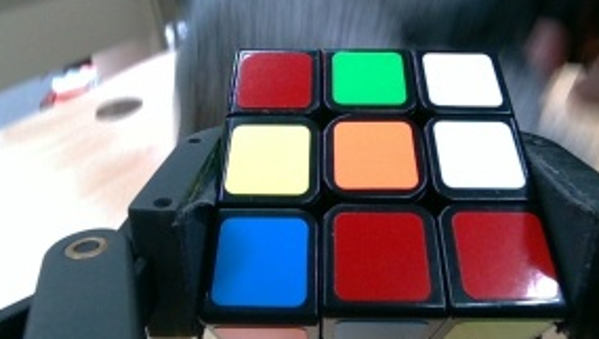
Okay, the point at [305, 1] versus the point at [112, 137]: which one's closer to the camera?
Answer: The point at [305, 1] is nearer the lens.
the point at [402, 106] vs the point at [589, 316], which is further away
Answer: The point at [402, 106].
Please tell me the depth of the point at [412, 91] as seen from the camera.
Answer: Roughly 3.8 inches from the viewpoint.
What is the distance between the camera and the point at [26, 78]?
Answer: Looks like 60.0 inches.
Judging from the image, how far is the point at [305, 1] from the point at [26, 78]?
Answer: About 65.4 inches apart.
Check whether the distance from the camera to the point at [15, 1] exceeds 40 inches. (yes/no)
Answer: Yes
